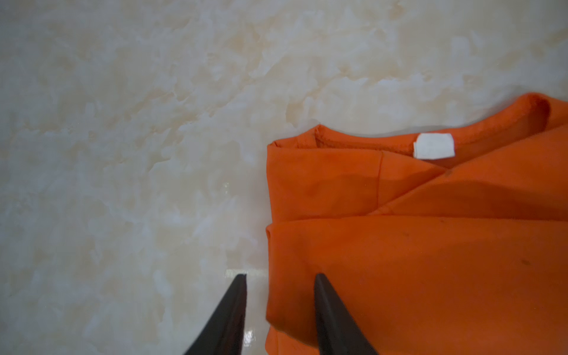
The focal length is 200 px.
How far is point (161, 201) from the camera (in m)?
0.19
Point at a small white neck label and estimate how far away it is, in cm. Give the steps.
Position in the image: (433, 149)
Edge pixels: (434, 133), (434, 159)
Apparent size = 159 - 133 = 26 px
Real size: about 1.8 cm
Distance = focal length * real size / apparent size = 200 * 1.8 / 26 = 13.8 cm
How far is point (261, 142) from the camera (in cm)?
17.5
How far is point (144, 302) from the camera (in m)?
0.18
